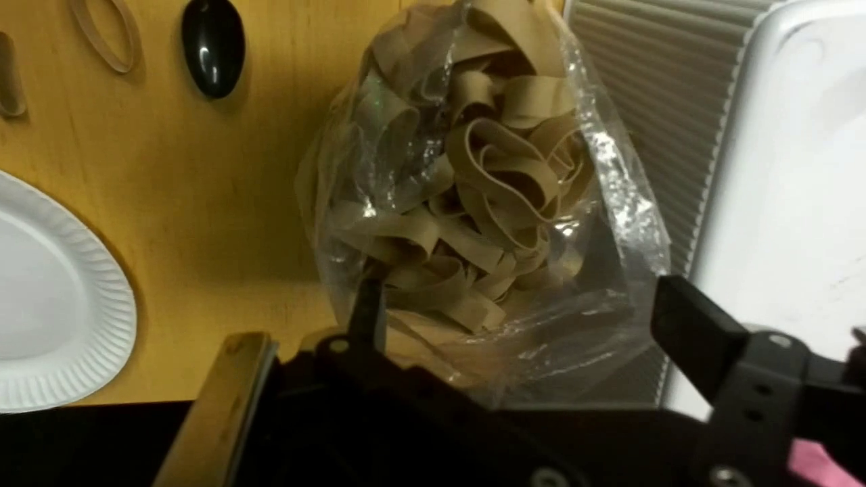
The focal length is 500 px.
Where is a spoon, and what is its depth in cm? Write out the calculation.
Position in the image: (214, 49)
Edges: (183, 49), (245, 49)
Size in the image = 245 − 183 = 62 px
Physical size ≈ 3.4 cm
Distance = focal length × physical size / size in the image = 500 × 3.4 / 62 = 27.4 cm
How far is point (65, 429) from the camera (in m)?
0.435
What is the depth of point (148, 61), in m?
0.296
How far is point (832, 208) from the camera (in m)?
0.215
